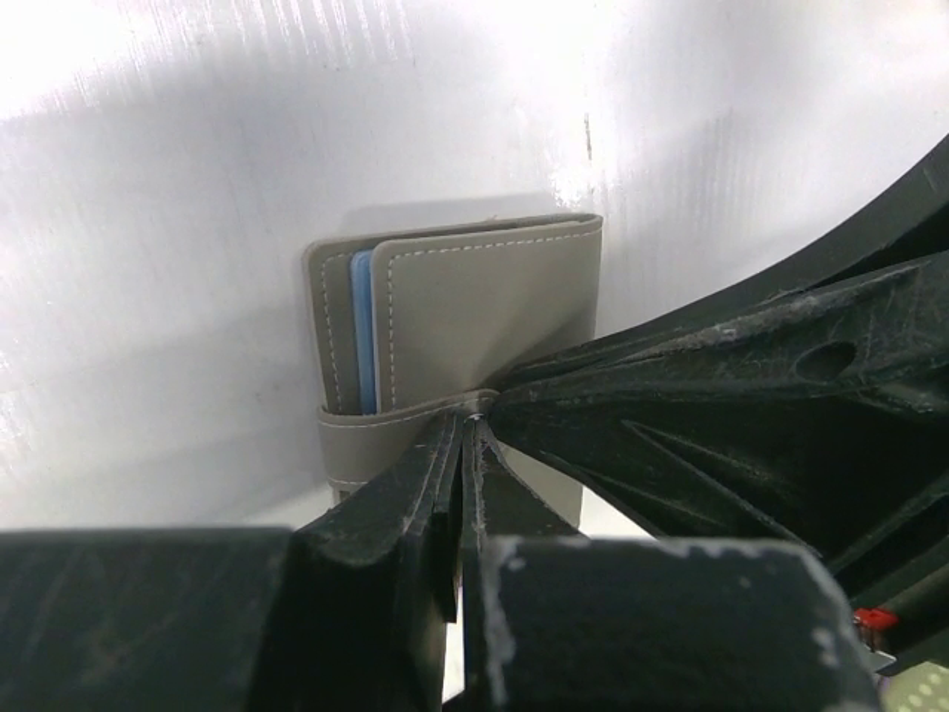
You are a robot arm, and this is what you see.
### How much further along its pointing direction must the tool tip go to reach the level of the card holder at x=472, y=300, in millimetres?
21 millimetres.

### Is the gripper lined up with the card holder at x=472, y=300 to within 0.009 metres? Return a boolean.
False

